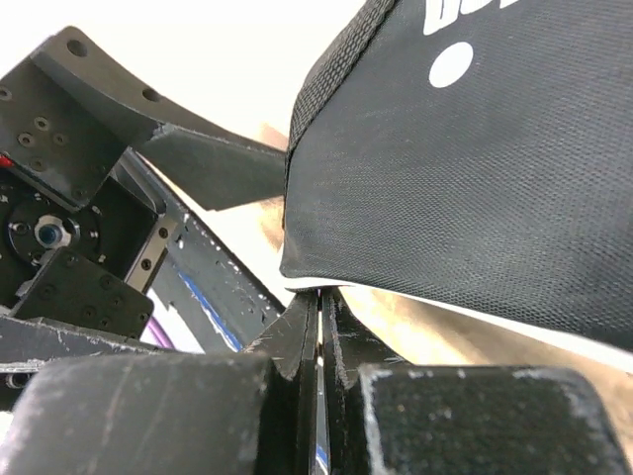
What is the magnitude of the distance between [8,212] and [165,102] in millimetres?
77

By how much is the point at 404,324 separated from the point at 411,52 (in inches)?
4.29

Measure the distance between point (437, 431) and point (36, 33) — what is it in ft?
2.384

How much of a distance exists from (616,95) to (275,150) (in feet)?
0.408

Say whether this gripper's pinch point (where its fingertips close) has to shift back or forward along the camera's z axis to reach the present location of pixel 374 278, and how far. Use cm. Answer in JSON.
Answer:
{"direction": "back", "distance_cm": 4.4}

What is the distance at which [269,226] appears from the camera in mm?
232

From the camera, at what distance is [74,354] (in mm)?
115

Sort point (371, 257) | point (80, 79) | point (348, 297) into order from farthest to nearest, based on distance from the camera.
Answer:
1. point (348, 297)
2. point (80, 79)
3. point (371, 257)

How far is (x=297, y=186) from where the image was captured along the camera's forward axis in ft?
0.452

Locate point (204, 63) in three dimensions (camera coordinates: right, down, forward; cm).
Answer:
(-7.8, -11.7, 25.1)

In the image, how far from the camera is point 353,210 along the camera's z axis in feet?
0.384

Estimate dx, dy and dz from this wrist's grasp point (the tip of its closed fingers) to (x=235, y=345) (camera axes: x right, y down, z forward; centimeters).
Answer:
(-6.5, 5.9, 14.3)

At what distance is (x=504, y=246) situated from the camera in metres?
0.082

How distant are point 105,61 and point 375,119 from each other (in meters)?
0.125

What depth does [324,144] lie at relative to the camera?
0.130m

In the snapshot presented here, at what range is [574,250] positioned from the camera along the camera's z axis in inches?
2.84

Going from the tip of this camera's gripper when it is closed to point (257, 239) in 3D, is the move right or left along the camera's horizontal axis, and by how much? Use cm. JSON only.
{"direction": "left", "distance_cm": 4.1}

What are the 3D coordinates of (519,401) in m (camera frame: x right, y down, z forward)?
(0.016, 0.013, 0.031)

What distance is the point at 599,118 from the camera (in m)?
0.072

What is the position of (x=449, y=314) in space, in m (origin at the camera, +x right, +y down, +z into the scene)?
(0.049, 0.028, 0.152)

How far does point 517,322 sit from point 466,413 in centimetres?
5.6

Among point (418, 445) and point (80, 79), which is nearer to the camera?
point (418, 445)

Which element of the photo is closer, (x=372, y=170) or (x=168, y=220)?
(x=372, y=170)

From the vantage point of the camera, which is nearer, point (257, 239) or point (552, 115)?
point (552, 115)

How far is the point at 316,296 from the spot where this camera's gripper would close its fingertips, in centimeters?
2.5

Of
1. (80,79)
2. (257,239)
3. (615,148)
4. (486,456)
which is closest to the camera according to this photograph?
(486,456)

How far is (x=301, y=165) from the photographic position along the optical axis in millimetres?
137
